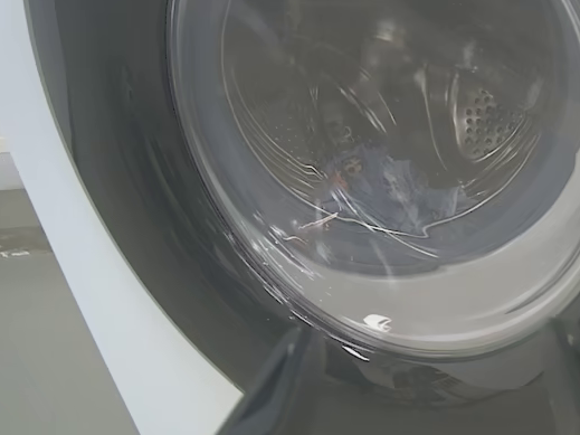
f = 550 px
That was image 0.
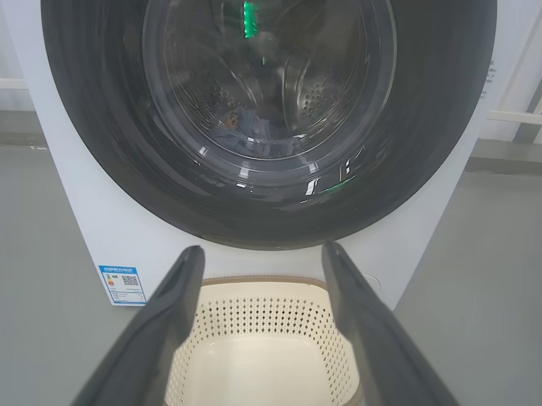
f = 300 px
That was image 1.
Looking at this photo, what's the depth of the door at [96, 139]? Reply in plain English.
The depth of the door at [96, 139] is 35 cm.
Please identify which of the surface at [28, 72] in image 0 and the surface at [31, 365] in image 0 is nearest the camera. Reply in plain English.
For the surface at [28, 72] in image 0 versus the surface at [31, 365] in image 0, closer to the camera is the surface at [28, 72] in image 0.
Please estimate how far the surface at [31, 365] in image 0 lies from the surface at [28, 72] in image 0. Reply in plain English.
A string stretched from the surface at [31, 365] in image 0 to the surface at [28, 72] in image 0 would measure 65 cm.
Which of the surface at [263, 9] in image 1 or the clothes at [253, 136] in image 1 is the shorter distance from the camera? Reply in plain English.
Looking at the surface at [263, 9] in image 1 and the clothes at [253, 136] in image 1, what sits nearer the lens is the surface at [263, 9] in image 1.
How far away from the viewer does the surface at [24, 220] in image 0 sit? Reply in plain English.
The picture puts the surface at [24, 220] in image 0 at a depth of 128 cm.
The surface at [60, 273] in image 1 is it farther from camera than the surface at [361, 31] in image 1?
Yes.
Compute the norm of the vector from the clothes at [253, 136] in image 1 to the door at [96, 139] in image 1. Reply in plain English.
distance from the clothes at [253, 136] in image 1 to the door at [96, 139] in image 1 is roughly 20 cm
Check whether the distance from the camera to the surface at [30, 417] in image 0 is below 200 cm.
Yes.
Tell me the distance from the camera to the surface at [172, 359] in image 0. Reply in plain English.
Relative to the camera, the surface at [172, 359] in image 0 sits at a depth of 53 cm.
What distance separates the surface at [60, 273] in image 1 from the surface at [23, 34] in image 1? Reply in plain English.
The estimated distance from the surface at [23, 34] in image 1 to the surface at [60, 273] in image 1 is 52 cm.
